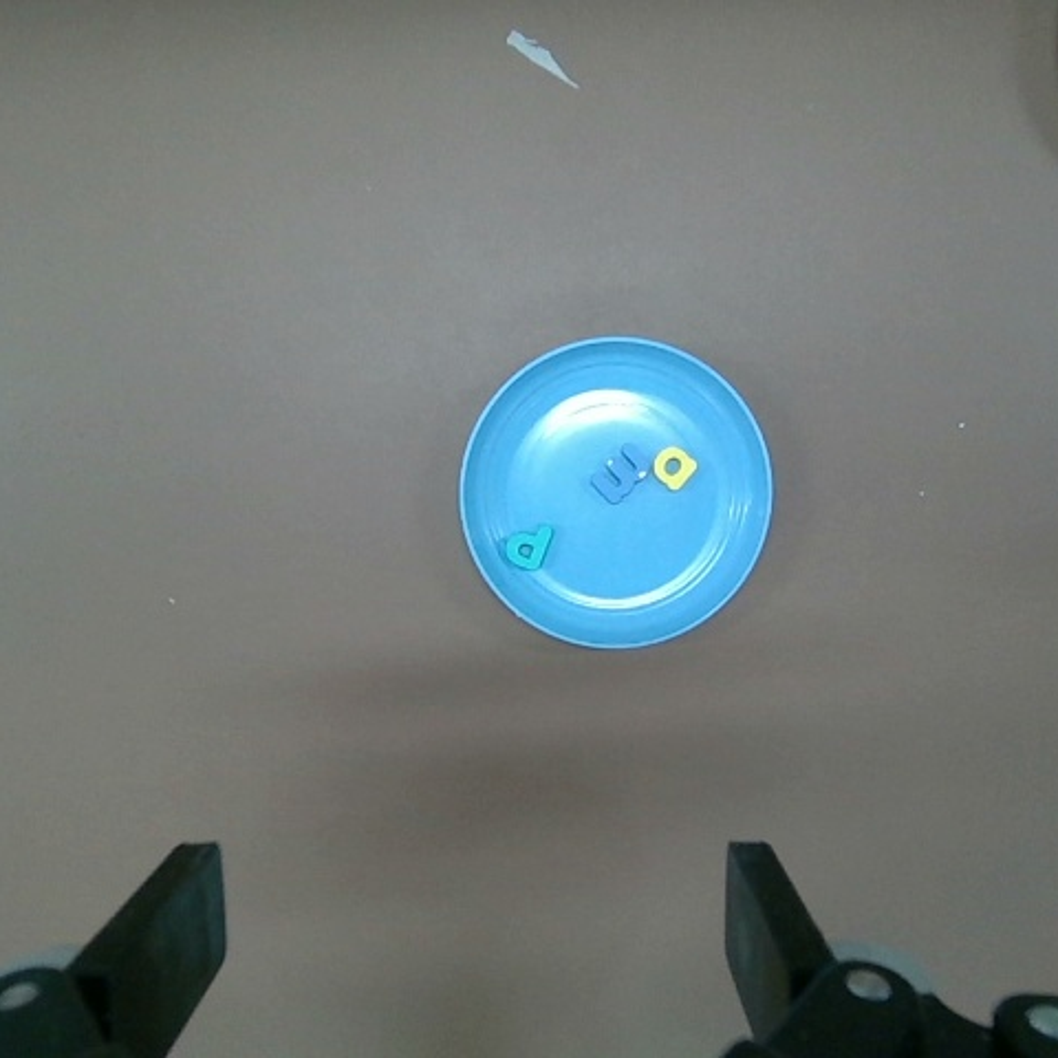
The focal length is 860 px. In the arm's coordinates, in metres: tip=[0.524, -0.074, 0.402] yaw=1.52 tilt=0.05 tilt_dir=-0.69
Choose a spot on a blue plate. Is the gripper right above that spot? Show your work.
Blue plate: at (616, 472)
Spot straight below the gripper: (534, 556)
Offset right in the image ≈ 0.053 m
Offset up in the image ≈ 0.053 m
Image right, in the arm's axes = (cos(yaw), sin(yaw)) = (cos(1.52), sin(1.52)) = (0.051, 0.999)
Image up, in the arm's axes = (-sin(yaw), cos(yaw)) = (-0.999, 0.051)
Move = offset right × image right + offset up × image up = 0.053 × (0.051, 0.999) + 0.053 × (-0.999, 0.051) = (-0.050, 0.056) m
Goal = tip + move = (0.524, -0.074) + (-0.050, 0.056) = (0.474, -0.018) m
Distance to move = √((-0.050)² + 0.056²) = 0.075 m
Lined up (within 0.02 m)? 0.075 ≥ 0.02, so no
